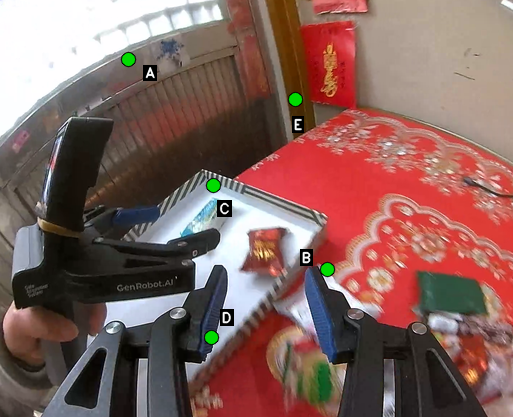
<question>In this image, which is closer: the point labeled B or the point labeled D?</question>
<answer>the point labeled D</answer>
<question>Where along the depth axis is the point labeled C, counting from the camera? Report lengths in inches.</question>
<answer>~14.0 inches</answer>
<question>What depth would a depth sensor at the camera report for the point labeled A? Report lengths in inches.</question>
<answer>~12.2 inches</answer>
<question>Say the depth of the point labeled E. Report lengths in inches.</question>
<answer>~24.3 inches</answer>
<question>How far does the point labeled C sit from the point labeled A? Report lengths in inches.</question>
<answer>~12.8 inches</answer>
